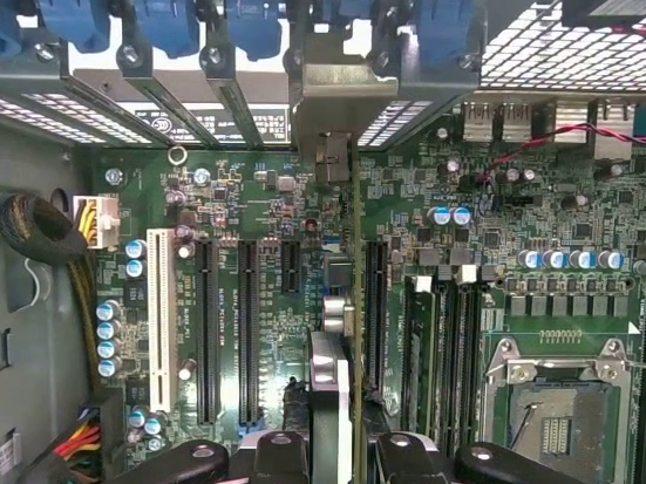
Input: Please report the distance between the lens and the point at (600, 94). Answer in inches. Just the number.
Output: 7.6
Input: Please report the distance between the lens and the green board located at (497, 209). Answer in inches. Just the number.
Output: 9.0
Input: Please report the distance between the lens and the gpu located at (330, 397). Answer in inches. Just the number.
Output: 5.3
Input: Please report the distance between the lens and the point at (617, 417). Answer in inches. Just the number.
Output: 9.3
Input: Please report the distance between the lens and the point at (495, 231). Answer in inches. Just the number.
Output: 9.0
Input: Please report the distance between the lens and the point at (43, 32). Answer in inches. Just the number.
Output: 4.3
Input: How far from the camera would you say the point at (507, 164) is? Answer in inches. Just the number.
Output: 8.9
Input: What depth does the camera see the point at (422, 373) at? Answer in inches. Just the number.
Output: 9.0
